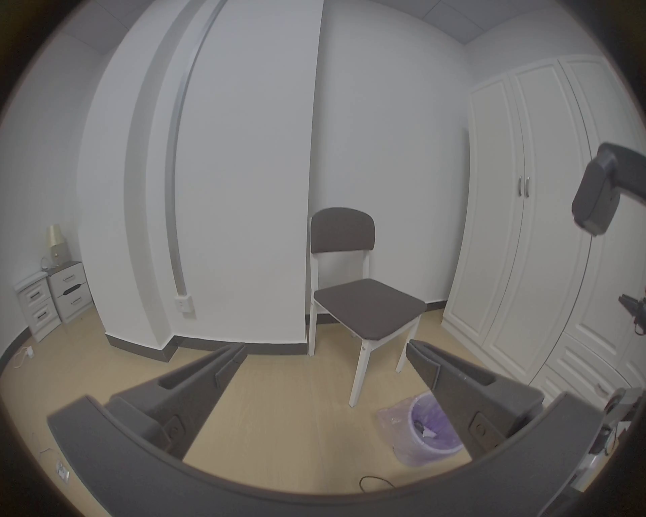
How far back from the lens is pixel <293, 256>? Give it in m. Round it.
~0.77 m
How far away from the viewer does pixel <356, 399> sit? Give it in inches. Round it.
~24 in
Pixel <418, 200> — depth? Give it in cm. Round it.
~108 cm
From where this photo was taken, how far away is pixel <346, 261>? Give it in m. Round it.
~1.12 m
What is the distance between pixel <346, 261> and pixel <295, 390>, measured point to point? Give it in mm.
~786 mm
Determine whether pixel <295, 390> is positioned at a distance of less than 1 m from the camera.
yes
